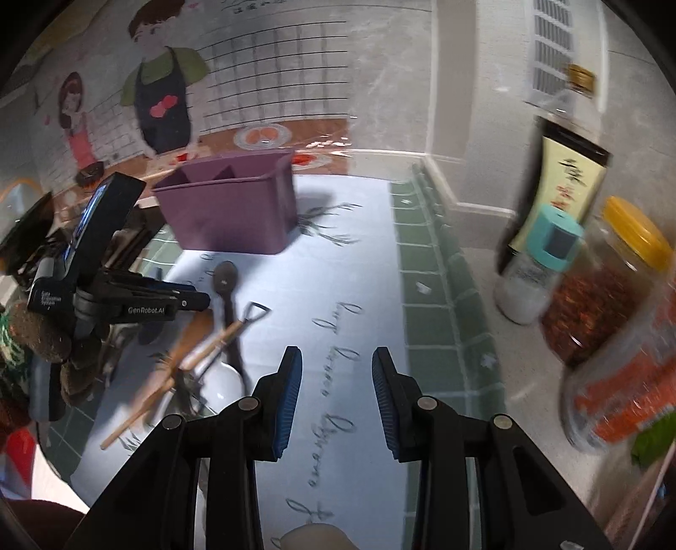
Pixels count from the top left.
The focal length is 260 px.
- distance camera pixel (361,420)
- ~176mm.
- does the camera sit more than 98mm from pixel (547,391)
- Yep.
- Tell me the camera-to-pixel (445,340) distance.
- ~219mm.
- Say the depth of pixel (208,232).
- ~303mm.
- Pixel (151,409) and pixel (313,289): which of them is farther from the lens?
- Pixel (313,289).
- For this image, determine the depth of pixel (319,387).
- ~197mm.
